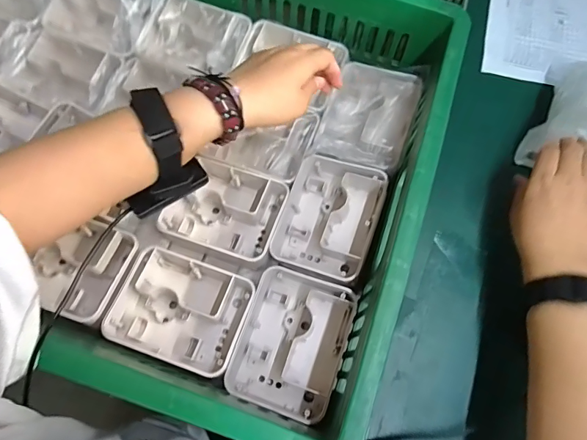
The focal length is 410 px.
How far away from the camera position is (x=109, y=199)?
30.8cm

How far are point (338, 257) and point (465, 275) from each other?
13.1 centimetres

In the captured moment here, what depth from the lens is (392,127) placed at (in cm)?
46.6

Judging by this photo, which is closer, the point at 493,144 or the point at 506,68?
the point at 493,144

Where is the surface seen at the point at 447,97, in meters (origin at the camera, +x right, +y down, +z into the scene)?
(0.152, -0.121, 0.402)

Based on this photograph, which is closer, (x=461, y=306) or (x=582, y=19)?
(x=461, y=306)

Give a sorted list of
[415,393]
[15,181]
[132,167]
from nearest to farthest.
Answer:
[15,181] → [132,167] → [415,393]

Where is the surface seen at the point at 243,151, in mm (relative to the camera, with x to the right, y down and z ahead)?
(-63, -86, 512)

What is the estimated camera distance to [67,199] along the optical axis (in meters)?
0.281

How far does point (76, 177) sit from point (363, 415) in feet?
0.876

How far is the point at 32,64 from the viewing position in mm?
505

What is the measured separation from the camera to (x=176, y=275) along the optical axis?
448mm

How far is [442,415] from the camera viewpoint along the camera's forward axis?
369mm

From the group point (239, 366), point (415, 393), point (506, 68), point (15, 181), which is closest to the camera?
point (15, 181)

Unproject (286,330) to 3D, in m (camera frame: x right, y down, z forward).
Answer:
(-0.007, 0.115, 0.427)

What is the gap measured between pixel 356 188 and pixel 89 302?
0.315 m

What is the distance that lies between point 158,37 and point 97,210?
12.00 inches

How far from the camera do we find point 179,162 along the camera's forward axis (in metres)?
0.325

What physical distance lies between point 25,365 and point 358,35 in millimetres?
480

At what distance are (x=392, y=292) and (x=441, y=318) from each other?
0.096 metres

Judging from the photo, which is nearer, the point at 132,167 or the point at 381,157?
the point at 132,167

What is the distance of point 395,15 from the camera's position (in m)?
0.467

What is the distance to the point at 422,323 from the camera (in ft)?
1.308
